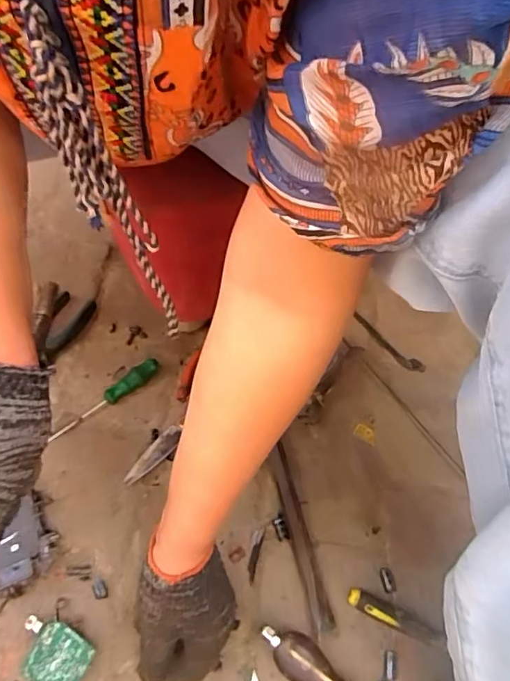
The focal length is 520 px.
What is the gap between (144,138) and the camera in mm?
282

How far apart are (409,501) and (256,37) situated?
0.46 metres

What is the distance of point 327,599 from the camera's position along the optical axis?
0.47 meters

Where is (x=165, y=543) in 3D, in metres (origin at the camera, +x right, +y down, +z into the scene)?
(-0.065, 0.148, 0.387)

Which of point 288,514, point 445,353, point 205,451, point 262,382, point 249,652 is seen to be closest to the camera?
point 262,382

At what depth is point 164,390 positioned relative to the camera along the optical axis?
614 millimetres

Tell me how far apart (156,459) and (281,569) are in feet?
0.56

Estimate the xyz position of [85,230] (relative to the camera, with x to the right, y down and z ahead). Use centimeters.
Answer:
(-24.7, -16.0, 76.5)

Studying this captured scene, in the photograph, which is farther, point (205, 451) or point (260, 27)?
point (205, 451)

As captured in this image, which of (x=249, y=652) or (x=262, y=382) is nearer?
(x=262, y=382)

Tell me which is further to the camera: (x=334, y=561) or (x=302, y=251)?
(x=334, y=561)

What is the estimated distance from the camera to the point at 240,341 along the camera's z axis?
30.9 cm

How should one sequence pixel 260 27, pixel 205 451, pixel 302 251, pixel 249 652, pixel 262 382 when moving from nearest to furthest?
pixel 260 27, pixel 302 251, pixel 262 382, pixel 205 451, pixel 249 652

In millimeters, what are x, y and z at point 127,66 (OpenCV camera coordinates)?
(-55, -118, 225)

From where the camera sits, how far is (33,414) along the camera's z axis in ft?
1.25

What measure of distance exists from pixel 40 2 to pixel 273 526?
0.46m

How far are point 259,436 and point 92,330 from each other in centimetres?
40.6

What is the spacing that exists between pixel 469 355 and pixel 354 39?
1.792 feet

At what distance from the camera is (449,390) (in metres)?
0.62

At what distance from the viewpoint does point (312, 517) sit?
52.2cm

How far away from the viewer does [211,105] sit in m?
0.27

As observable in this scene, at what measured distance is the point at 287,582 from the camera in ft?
1.58

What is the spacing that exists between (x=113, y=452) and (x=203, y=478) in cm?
25.1
